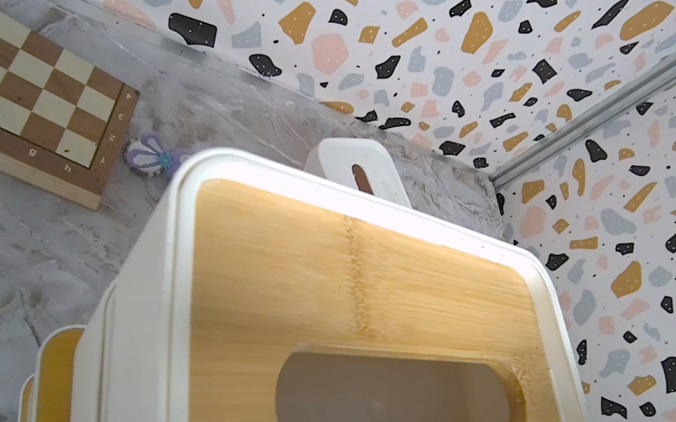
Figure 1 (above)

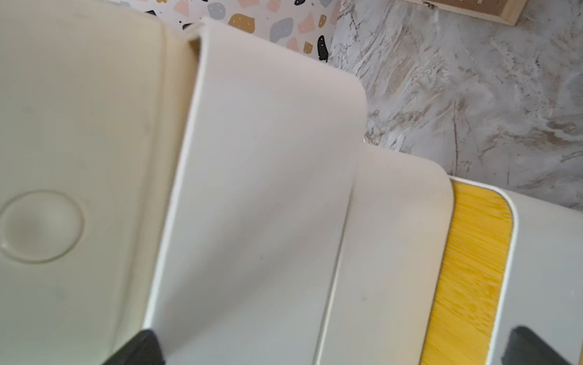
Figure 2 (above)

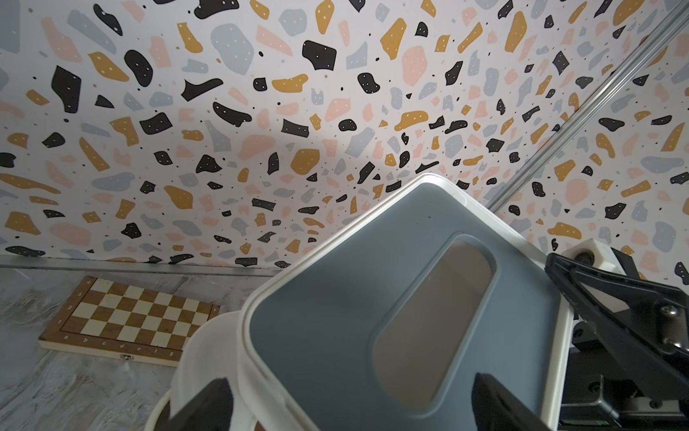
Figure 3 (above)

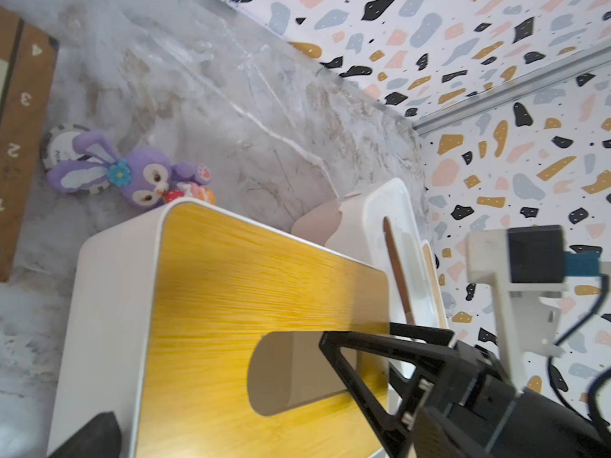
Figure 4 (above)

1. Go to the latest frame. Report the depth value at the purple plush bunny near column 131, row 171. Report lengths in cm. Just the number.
17.2
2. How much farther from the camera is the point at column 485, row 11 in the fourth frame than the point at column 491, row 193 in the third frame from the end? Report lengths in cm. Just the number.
30.7
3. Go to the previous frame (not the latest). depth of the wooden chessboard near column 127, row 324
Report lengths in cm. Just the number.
50.4
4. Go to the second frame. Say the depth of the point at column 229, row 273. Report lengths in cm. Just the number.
10.8
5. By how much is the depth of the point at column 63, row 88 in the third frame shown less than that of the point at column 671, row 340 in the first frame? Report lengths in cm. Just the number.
28.5
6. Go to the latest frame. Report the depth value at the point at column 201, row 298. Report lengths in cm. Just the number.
11.4
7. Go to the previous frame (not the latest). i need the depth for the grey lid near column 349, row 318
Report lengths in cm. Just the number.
13.4
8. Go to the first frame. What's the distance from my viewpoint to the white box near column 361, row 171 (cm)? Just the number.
52.8
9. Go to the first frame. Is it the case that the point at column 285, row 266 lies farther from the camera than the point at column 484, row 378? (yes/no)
No.
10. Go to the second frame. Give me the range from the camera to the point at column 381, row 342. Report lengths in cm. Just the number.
14.8
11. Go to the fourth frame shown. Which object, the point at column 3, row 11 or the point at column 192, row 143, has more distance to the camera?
point at column 192, row 143
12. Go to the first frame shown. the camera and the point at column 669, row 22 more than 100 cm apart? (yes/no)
No.
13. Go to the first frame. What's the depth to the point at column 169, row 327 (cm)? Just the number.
9.0
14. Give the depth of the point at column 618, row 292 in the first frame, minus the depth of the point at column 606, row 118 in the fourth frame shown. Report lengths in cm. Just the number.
13.9
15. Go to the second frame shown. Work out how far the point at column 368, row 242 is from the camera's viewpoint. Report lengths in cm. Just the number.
13.3
